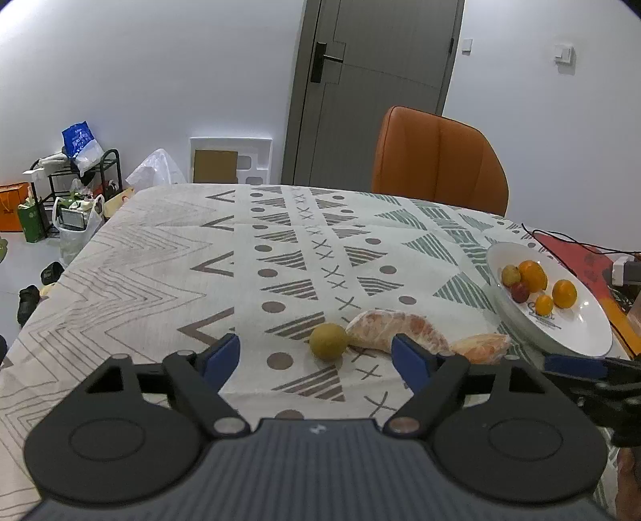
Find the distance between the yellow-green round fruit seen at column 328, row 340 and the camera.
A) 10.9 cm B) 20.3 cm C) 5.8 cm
B) 20.3 cm
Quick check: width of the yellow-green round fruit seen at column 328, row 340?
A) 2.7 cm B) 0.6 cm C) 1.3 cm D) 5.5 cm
A) 2.7 cm
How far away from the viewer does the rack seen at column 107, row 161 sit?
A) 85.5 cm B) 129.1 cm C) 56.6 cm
B) 129.1 cm
